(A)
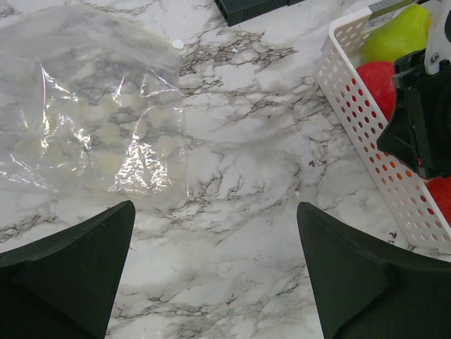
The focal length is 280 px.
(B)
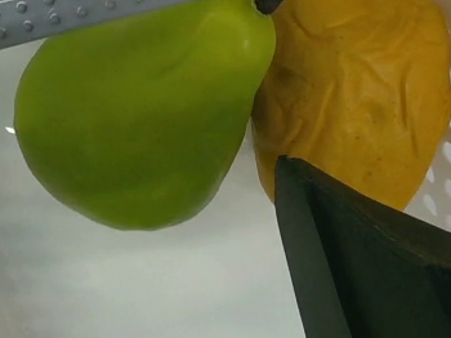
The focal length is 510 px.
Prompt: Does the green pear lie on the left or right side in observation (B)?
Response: left

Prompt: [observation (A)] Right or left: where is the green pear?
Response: right

